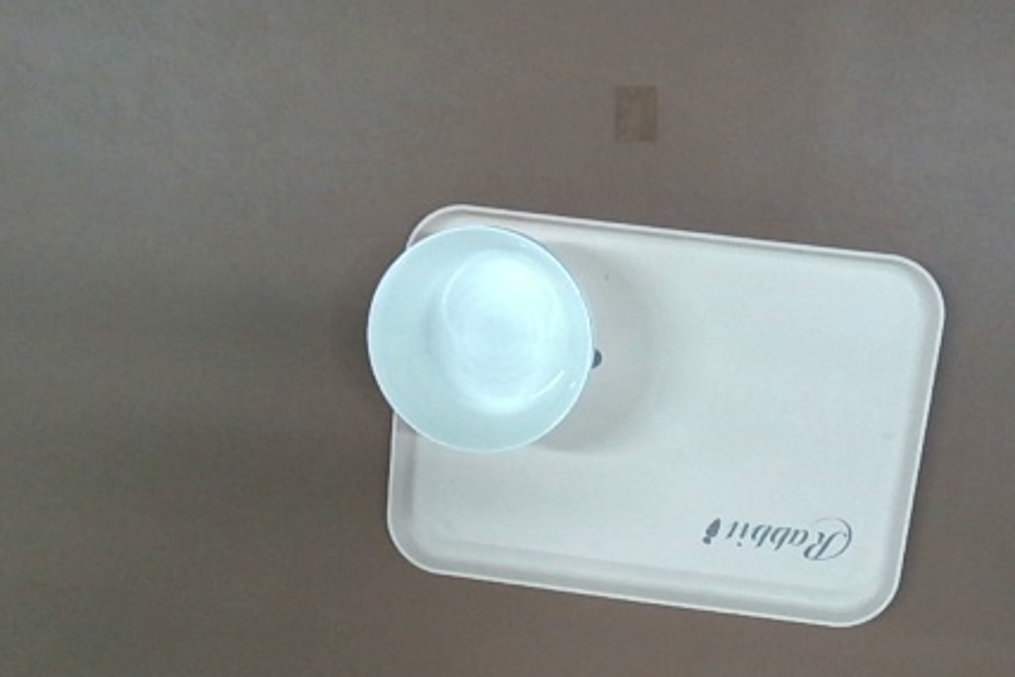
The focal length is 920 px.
> Teleop here, how wide is the pale bluish-white cup so I can set the jaws (mm)?
118 mm.
> camera to the pale bluish-white cup distance pls
Use mm.
526 mm.
